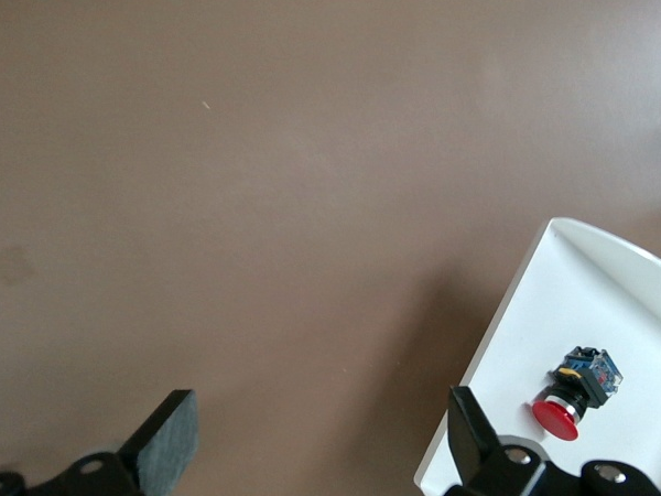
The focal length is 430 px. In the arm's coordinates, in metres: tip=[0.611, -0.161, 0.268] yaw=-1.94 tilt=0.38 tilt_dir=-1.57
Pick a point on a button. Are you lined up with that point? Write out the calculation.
Button: pixel (575, 394)
Where the gripper would land: (245, 313)
Offset right in the picture ≈ 0.245 m
Offset up in the picture ≈ -0.063 m
Picture right, in the arm's axes = (cos(yaw), sin(yaw)) = (cos(-1.94), sin(-1.94)) = (-0.361, -0.933)
Picture up, in the arm's axes = (-sin(yaw), cos(yaw)) = (0.933, -0.361)
Move = offset right * picture right + offset up * picture up = 0.245 * (-0.361, -0.933) + (-0.063) * (0.933, -0.361) = (-0.147, -0.206) m
Goal = tip + move = (0.611, -0.161) + (-0.147, -0.206) = (0.464, -0.367) m
Length of the move = sqrt((-0.147)^2 + (-0.206)^2) = 0.253 m
Lined up (within 0.02 m)? 0.253 >= 0.02, so no
